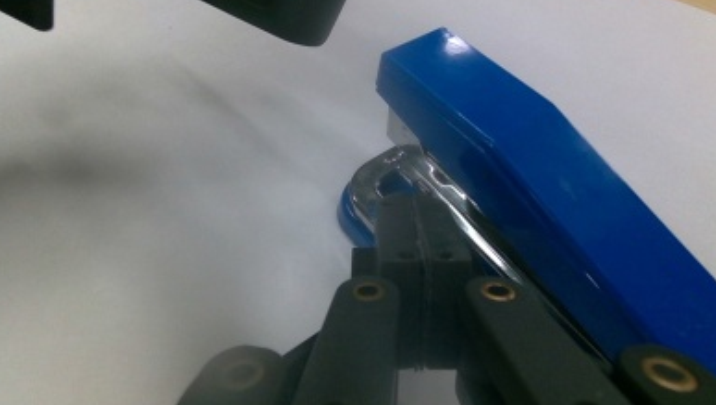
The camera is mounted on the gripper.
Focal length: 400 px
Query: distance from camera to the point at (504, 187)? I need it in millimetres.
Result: 88 mm.
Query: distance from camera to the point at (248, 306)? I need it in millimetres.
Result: 126 mm.
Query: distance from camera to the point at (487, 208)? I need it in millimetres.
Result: 84 mm.
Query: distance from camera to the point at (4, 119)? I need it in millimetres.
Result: 187 mm.
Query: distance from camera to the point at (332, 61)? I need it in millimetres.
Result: 206 mm.
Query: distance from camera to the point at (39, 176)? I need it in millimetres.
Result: 164 mm.
